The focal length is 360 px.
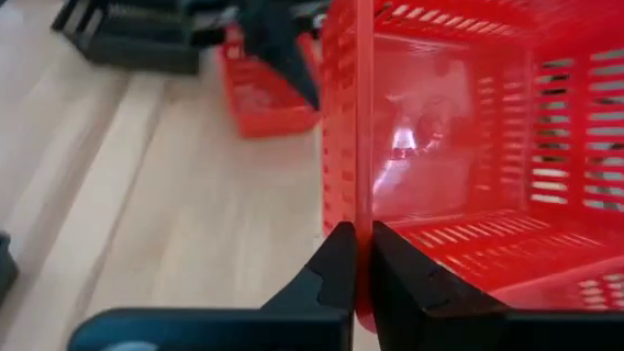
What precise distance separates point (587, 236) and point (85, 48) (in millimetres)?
484

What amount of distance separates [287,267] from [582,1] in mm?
287

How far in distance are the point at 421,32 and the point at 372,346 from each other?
25.9cm

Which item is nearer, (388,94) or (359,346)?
(388,94)

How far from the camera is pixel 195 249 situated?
0.33 m

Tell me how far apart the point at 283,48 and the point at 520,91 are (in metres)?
0.15

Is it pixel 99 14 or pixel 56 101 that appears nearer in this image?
pixel 56 101

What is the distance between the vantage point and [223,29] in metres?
0.26

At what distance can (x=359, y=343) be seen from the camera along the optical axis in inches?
12.23

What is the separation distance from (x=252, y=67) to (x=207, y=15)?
8.07 inches

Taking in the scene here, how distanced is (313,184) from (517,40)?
0.775 ft

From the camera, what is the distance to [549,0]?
173mm

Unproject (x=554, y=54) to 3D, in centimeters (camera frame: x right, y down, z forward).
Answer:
(14.8, -7.4, 21.0)

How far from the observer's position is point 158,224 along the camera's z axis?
1.110ft

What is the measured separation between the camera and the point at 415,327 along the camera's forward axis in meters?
0.06

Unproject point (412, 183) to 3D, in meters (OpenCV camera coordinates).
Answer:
(0.057, 0.005, 0.198)

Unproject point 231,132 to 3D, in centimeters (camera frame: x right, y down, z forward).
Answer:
(-9.1, -4.9, 40.6)

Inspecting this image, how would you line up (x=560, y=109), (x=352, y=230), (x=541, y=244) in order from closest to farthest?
(x=352, y=230)
(x=541, y=244)
(x=560, y=109)

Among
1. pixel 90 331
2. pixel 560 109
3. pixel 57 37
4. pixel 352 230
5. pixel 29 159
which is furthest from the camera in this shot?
pixel 57 37

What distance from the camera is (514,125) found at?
21.6 cm

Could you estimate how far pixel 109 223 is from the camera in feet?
1.08

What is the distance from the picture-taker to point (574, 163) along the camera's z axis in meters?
0.21

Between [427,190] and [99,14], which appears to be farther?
[99,14]
